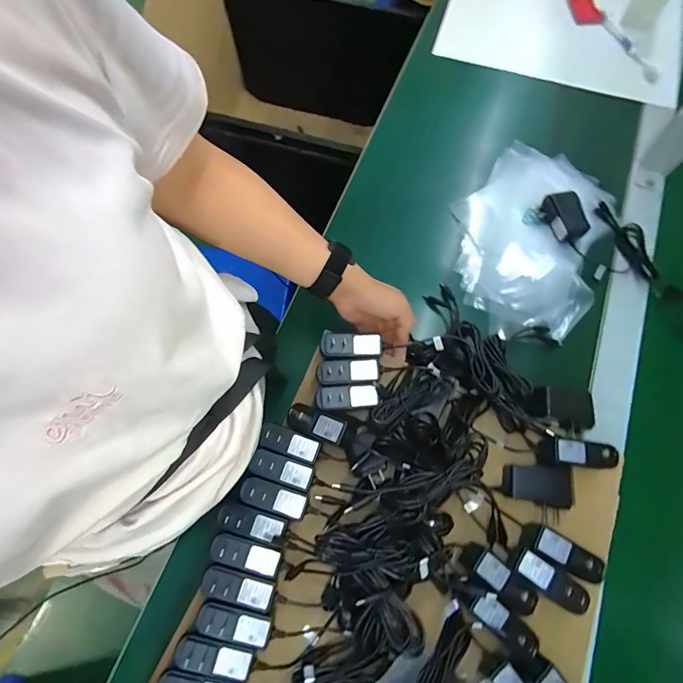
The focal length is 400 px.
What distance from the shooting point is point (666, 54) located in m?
0.726

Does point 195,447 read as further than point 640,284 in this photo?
No

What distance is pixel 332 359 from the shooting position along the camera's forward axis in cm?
46.1

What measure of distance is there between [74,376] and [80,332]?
0.074 feet

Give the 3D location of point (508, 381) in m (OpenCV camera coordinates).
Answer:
(0.203, 0.049, 0.483)

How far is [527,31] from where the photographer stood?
84.0 centimetres

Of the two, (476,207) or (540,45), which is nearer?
(476,207)

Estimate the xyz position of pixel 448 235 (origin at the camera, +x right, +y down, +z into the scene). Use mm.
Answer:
(164, -161, 614)

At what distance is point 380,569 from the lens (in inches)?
14.74

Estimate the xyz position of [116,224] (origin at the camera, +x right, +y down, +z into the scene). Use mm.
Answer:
(-105, -55, 192)

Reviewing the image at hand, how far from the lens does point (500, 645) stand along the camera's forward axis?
15.61 inches

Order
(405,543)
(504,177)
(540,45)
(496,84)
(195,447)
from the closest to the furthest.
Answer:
(195,447)
(405,543)
(504,177)
(496,84)
(540,45)

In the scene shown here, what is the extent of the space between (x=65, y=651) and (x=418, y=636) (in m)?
1.184

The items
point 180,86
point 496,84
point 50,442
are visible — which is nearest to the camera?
point 50,442

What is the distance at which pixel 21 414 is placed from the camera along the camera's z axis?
0.183 meters

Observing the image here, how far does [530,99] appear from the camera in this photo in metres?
0.684

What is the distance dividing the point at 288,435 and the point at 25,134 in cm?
34.8

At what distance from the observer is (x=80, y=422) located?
20.9 centimetres

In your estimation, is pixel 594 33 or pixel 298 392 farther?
pixel 594 33

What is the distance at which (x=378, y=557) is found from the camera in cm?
37.3

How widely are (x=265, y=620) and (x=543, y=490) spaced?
1.047 feet

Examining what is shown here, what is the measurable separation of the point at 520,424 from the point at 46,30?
50.3 cm

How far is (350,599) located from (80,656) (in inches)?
43.56
